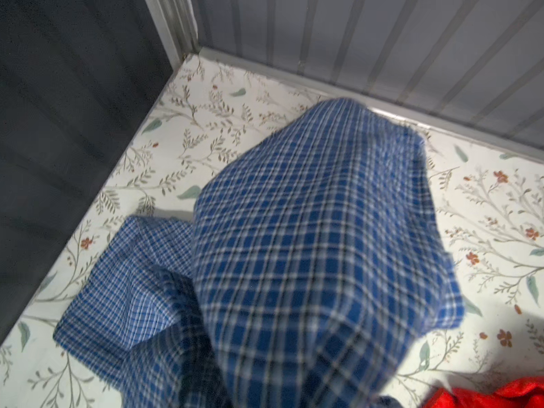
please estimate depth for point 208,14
35.9 centimetres
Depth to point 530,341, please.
25.3 centimetres
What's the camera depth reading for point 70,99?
26.1 centimetres
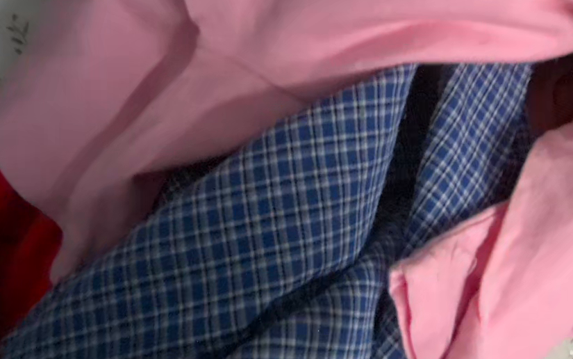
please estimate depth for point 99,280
14.6 centimetres
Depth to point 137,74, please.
18.0 centimetres
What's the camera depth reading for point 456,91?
17.1 centimetres
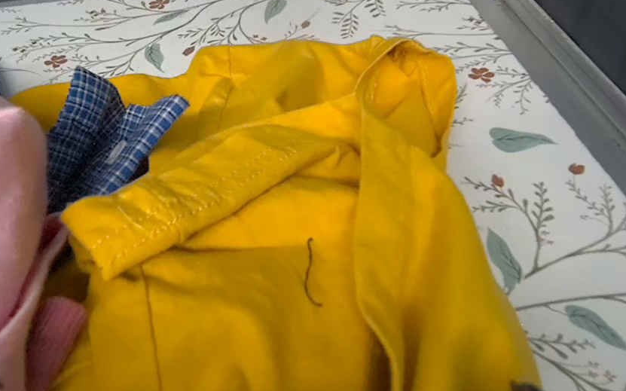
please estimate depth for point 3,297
11.4 centimetres
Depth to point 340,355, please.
14.6 centimetres
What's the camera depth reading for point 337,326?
15.2 centimetres
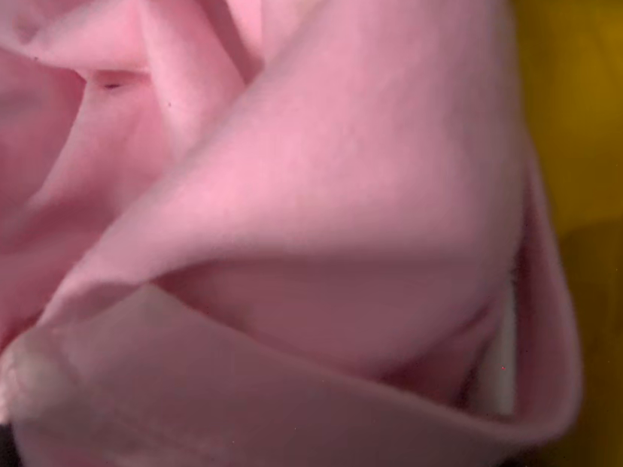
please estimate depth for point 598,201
9.8 centimetres
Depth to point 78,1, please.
15.1 centimetres
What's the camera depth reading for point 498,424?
7.3 centimetres
